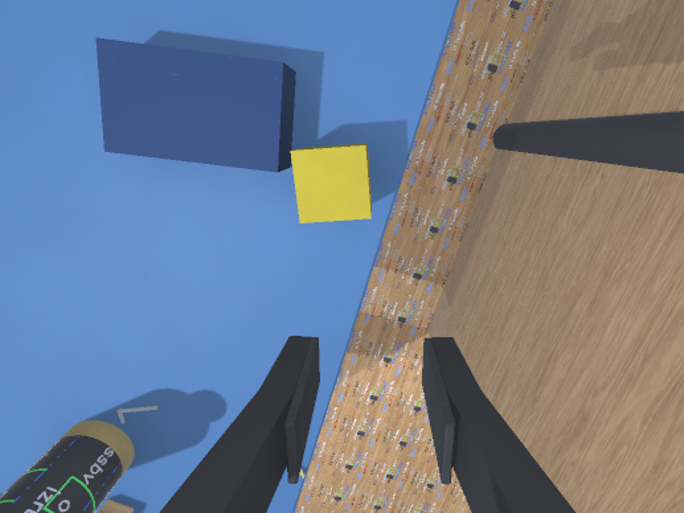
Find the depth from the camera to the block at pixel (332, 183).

~19.5 cm

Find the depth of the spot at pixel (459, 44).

~89.1 cm

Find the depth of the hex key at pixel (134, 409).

~32.5 cm

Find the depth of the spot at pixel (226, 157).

~20.8 cm

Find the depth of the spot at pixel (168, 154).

~21.1 cm

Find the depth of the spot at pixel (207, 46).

~21.5 cm

